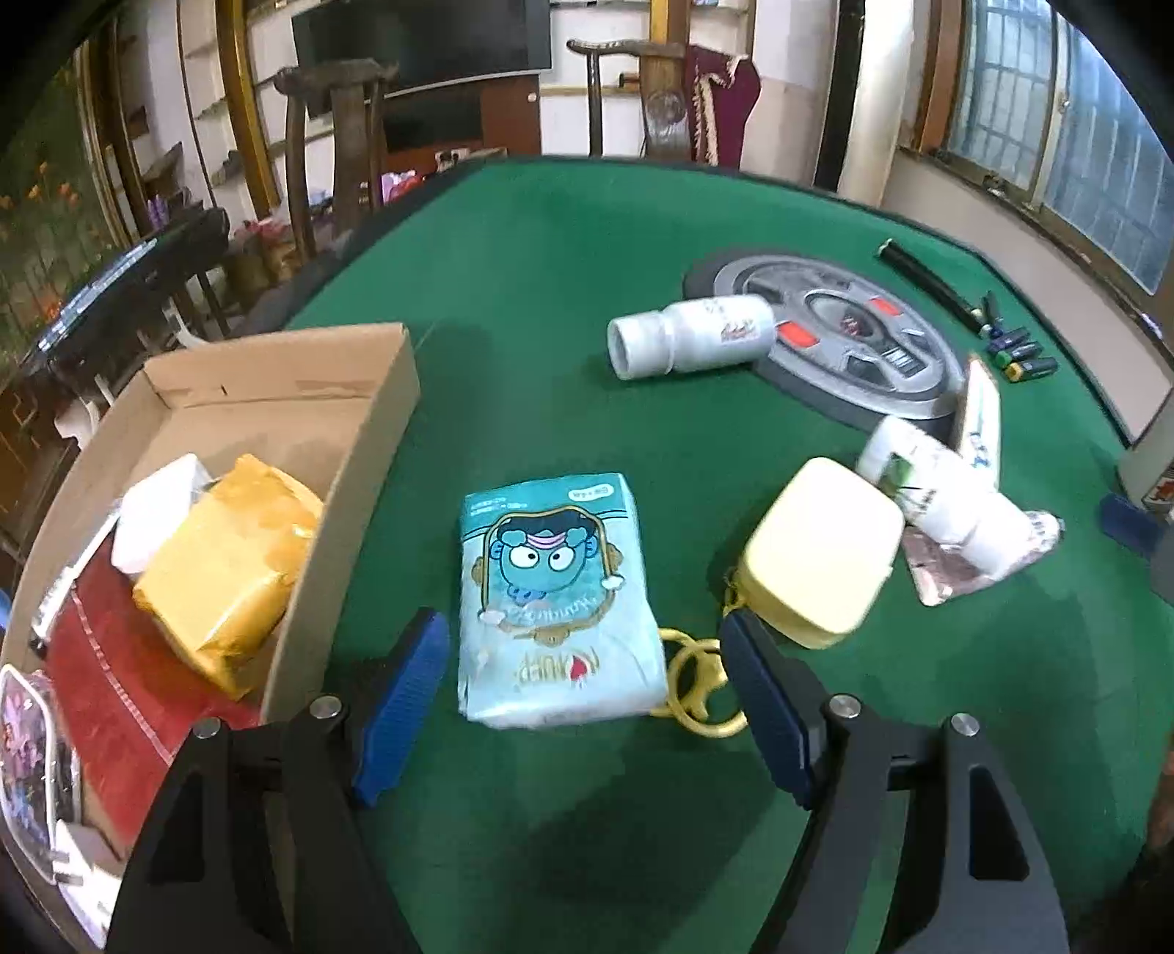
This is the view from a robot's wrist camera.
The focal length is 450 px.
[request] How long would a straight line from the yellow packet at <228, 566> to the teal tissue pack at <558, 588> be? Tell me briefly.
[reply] I'd say 106 mm.
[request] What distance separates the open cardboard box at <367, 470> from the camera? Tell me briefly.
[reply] The camera is 142 mm from the open cardboard box at <367, 470>.
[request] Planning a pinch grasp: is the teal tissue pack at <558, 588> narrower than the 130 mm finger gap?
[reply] yes
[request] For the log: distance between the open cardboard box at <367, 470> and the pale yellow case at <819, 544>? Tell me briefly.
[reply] Looks like 152 mm.
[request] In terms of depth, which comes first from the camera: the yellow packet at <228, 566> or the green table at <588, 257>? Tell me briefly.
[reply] I'd say the yellow packet.
